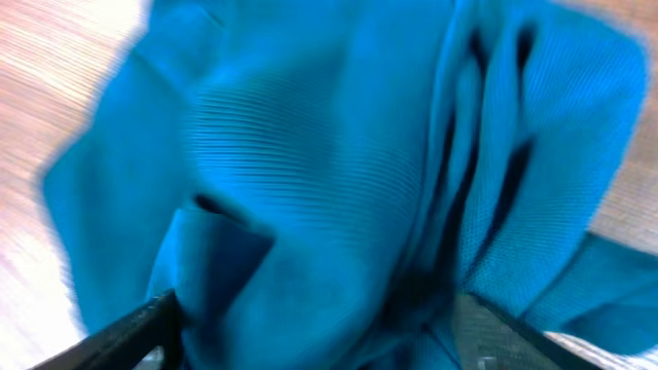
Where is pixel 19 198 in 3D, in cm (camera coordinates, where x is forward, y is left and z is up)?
(27.6, 25.6, -1.2)

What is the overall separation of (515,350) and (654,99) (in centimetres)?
14.2

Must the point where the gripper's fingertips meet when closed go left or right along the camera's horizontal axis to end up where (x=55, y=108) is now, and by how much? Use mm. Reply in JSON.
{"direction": "left", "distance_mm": 216}

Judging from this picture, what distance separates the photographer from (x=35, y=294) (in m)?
0.27

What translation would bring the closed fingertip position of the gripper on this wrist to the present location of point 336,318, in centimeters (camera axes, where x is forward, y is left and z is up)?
(0.4, -0.3, -0.5)

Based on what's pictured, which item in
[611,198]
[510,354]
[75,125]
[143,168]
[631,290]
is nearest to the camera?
[510,354]

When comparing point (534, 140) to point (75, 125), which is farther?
point (75, 125)

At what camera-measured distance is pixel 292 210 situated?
4.09 inches

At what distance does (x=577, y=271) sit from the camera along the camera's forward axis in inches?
4.83

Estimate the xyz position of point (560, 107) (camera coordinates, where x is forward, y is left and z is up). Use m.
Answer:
(0.119, -0.085, 0.028)

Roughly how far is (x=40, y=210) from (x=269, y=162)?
0.27m

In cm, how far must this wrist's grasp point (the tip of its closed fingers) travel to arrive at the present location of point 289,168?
4.3

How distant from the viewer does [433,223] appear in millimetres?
123

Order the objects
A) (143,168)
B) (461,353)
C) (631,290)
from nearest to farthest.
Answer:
(461,353), (631,290), (143,168)

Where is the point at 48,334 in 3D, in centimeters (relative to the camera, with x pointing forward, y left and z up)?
(26.0, 21.8, -11.9)

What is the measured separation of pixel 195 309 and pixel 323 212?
1.79 inches

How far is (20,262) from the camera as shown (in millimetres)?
273

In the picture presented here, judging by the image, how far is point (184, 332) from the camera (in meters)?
0.09

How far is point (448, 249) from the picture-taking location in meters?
0.12

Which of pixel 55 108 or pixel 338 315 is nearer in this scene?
pixel 338 315

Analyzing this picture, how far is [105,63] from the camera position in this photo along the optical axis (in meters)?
0.25

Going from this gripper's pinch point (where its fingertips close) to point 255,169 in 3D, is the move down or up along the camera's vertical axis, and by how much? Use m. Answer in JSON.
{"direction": "up", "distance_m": 0.040}

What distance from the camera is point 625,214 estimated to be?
0.466 ft

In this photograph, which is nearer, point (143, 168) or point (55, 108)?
point (143, 168)

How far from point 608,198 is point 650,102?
4.4 cm

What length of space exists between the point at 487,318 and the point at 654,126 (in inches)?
5.16

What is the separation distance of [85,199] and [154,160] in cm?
4.7
